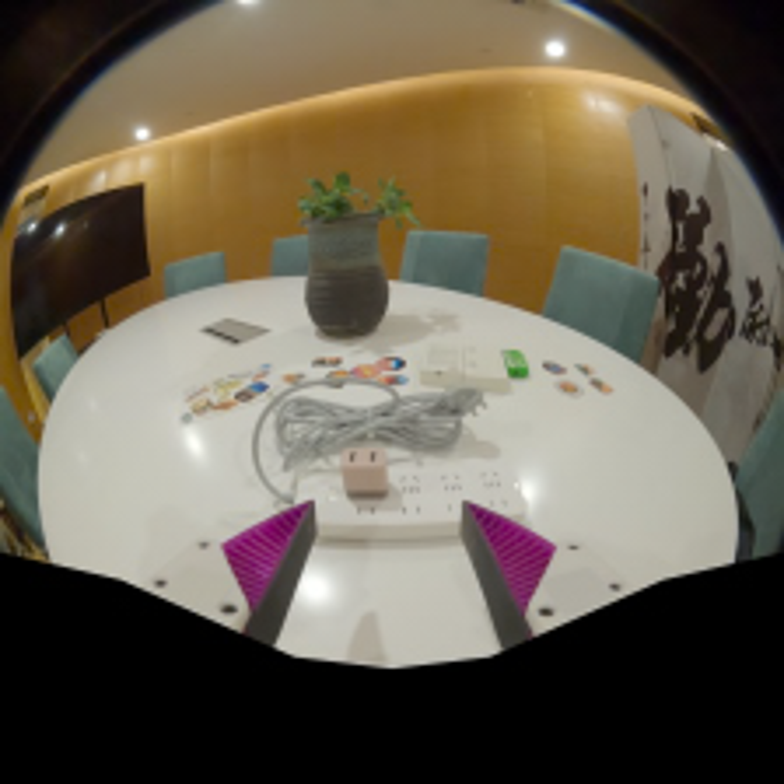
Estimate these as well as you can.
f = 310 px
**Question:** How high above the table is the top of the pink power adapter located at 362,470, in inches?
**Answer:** Its top is 2.9 in up.

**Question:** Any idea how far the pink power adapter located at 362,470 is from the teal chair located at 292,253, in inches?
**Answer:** They're about 69.4 in apart.

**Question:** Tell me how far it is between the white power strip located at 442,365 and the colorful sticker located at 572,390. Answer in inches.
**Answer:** Somewhere around 9.8 in.

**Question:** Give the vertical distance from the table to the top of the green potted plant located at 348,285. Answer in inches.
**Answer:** Its top is 15.9 in up.

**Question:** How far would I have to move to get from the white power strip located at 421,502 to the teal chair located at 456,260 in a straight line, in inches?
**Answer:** It comes to 55.1 in.

